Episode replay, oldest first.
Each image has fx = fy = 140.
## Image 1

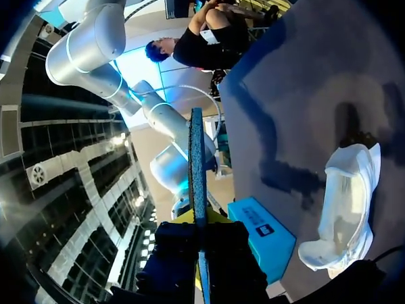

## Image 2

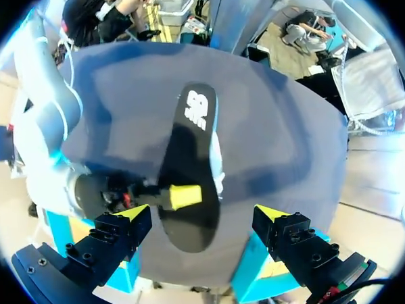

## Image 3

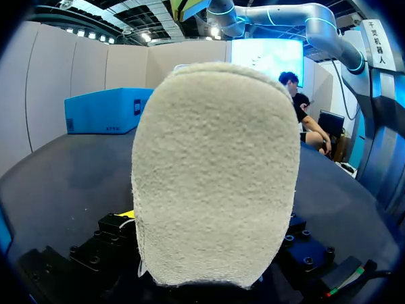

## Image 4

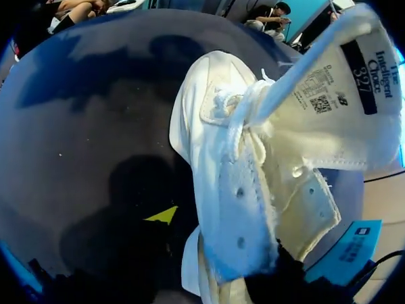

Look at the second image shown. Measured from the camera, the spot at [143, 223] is 91 millimetres away.
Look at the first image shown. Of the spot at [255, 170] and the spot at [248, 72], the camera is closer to the spot at [248, 72].
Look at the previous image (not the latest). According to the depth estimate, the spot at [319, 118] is 1895 millimetres from the camera.
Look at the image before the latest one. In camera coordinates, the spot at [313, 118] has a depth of 1947 millimetres.
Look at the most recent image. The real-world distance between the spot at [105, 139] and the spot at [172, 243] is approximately 131 millimetres.
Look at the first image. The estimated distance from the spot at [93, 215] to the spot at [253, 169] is 5345 millimetres.
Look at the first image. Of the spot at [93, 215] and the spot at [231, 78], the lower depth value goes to the spot at [231, 78].
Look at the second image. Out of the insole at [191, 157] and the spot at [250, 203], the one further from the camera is the spot at [250, 203].
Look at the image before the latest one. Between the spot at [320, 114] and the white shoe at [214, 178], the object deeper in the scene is the spot at [320, 114].
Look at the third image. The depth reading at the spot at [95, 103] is 337 millimetres.
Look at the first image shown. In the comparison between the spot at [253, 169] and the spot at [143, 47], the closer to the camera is the spot at [253, 169].
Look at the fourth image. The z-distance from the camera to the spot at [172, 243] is 123 millimetres.
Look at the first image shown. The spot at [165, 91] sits 1799 millimetres from the camera.
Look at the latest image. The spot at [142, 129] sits 144 millimetres from the camera.
